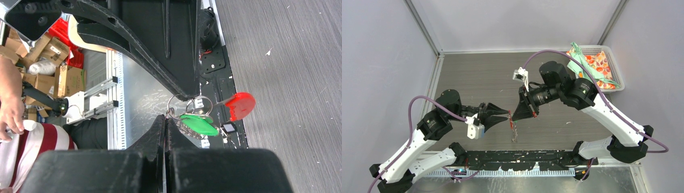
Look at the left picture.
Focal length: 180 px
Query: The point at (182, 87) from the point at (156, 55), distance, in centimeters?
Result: Roughly 3.2 centimeters.
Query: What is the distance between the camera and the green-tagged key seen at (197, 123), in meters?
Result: 0.152 meters, roughly.
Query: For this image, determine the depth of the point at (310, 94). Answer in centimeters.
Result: It's roughly 38.0 centimeters from the lens.
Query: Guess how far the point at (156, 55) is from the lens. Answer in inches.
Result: Approximately 5.2 inches.
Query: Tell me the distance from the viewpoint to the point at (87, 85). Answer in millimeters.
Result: Maybe 2552 millimeters.
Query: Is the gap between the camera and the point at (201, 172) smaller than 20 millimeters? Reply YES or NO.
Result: NO
